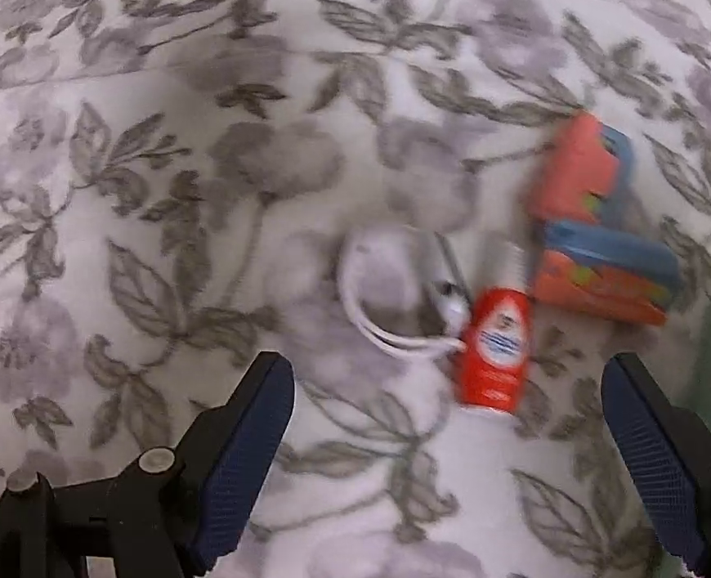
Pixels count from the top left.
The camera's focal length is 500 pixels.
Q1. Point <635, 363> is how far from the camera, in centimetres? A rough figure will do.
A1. 10 centimetres

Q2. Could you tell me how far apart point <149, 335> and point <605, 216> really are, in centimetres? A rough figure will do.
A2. 22 centimetres

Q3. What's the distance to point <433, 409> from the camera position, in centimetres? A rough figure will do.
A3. 21 centimetres

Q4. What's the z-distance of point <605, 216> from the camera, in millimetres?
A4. 213 millimetres

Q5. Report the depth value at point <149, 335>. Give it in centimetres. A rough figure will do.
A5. 22 centimetres

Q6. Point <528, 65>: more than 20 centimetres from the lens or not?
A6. yes

